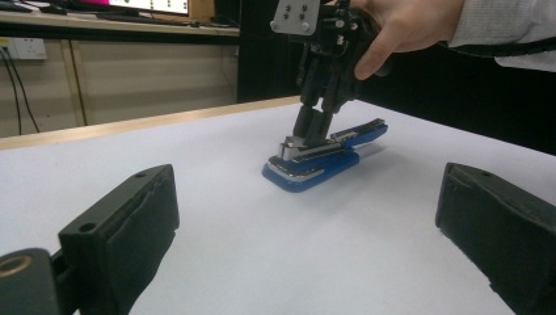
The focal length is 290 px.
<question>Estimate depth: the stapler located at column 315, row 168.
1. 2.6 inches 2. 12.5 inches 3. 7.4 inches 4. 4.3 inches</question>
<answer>2.</answer>
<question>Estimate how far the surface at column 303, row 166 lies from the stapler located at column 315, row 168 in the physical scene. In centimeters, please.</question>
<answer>1.5 centimeters.</answer>
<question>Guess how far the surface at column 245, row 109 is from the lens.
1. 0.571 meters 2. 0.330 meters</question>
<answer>1.</answer>
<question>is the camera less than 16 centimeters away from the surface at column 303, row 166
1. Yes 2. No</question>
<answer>2.</answer>
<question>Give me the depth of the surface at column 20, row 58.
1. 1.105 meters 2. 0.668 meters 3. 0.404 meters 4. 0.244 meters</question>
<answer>1.</answer>
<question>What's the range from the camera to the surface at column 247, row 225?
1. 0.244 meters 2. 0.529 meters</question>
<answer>1.</answer>
